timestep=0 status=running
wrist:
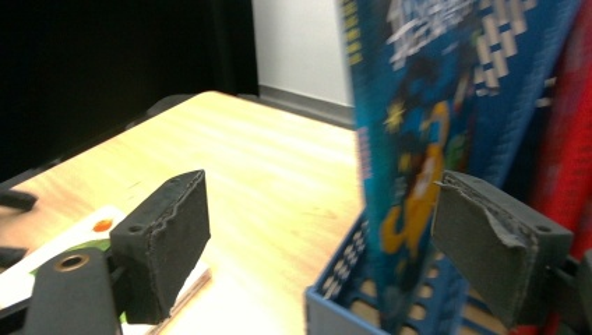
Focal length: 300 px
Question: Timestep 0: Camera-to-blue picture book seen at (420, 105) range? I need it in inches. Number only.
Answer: 7.3

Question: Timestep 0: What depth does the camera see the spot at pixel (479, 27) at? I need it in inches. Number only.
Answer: 10.4

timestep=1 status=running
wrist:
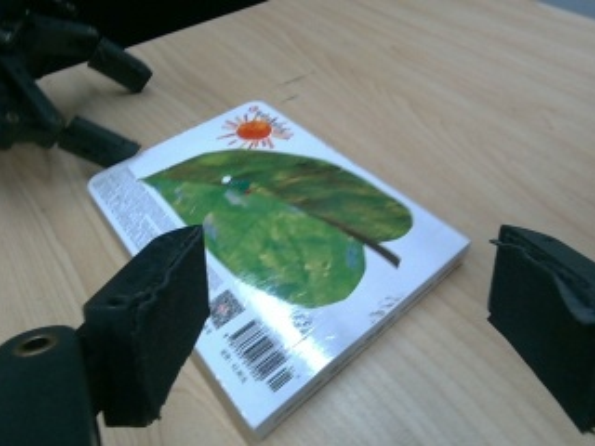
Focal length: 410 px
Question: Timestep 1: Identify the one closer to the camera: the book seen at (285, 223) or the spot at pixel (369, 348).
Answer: spot at pixel (369, 348)

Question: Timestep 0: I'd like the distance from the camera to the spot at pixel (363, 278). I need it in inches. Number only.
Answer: 11.5

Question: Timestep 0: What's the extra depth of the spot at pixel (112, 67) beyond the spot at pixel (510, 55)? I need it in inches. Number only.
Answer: 42.4

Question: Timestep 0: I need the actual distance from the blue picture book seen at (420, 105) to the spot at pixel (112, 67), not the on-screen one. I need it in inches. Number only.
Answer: 60.0

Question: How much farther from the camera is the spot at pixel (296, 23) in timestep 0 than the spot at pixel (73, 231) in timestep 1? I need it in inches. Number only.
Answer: 53.5

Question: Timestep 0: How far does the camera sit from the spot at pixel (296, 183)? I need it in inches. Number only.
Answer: 16.2

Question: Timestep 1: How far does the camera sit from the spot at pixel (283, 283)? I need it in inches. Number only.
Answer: 7.1

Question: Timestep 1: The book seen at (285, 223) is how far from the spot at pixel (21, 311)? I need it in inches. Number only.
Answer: 5.3

